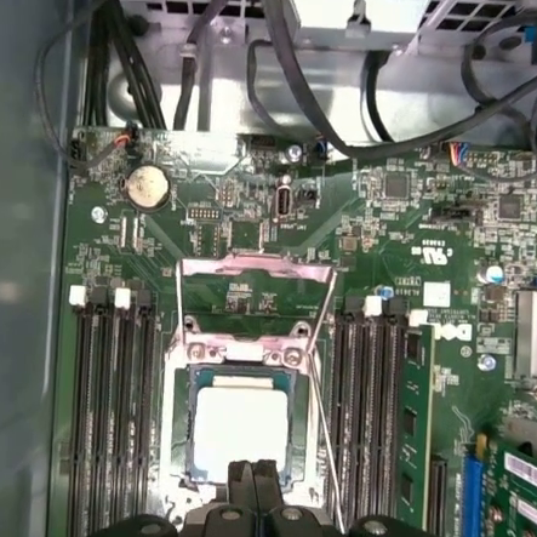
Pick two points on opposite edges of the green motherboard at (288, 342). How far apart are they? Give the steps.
Actual span ~ 22.6 cm
Opposite edges: (58, 339), (515, 345)
Apparent span = sqrt((515 - 58)**2 + (345 - 339)**2) = 457 px
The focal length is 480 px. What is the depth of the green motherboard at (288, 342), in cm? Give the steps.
Distance = focal length * actual span / apparent span = 480 * 22.6 / 457 = 23.7 cm
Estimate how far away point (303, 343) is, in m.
0.223
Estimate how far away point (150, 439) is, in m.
0.232
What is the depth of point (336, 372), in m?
0.233
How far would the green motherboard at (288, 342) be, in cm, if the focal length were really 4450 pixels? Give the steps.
Distance = focal length * actual span / apparent span = 4450 * 22.6 / 457 = 220.1 cm
